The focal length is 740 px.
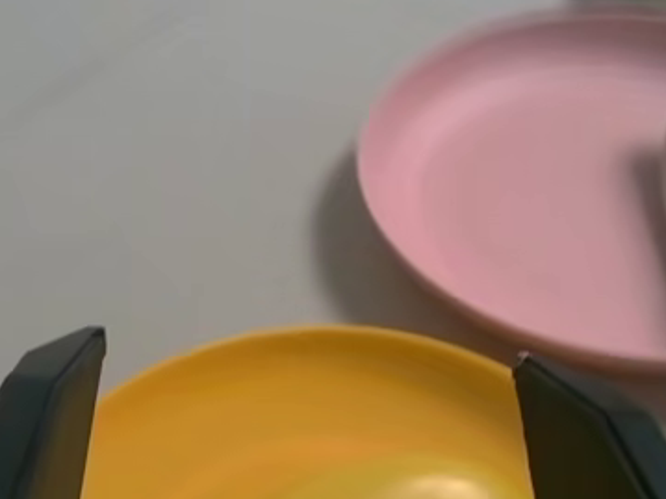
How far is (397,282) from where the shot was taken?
0.258 m

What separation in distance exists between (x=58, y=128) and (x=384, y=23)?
6.43 inches

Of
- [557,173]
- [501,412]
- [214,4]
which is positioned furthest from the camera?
[214,4]

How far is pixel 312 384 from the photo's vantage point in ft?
0.755

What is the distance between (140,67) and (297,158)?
0.116 metres

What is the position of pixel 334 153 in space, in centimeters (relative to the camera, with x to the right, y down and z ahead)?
(0.0, -3.9, 30.9)

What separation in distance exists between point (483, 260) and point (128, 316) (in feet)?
0.420

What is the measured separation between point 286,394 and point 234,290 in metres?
0.051

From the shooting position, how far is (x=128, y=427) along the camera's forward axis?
218 millimetres

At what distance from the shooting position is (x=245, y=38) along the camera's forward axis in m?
0.377

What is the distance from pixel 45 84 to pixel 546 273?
0.265m

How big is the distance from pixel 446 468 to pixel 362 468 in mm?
23

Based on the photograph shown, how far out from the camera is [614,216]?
27.3 cm

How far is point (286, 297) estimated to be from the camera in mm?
259

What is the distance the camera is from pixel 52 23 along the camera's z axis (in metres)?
0.418

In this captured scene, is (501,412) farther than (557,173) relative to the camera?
No

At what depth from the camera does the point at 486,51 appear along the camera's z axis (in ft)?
1.061

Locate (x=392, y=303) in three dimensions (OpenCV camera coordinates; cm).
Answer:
(2.0, 1.9, 25.2)

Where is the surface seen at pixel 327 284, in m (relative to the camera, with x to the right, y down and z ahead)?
(-0.002, 0.013, 0.261)

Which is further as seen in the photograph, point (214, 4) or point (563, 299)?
point (214, 4)

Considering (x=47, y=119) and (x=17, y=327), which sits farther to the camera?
(x=47, y=119)

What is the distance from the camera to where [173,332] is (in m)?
0.252

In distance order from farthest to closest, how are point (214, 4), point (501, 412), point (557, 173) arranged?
point (214, 4) → point (557, 173) → point (501, 412)
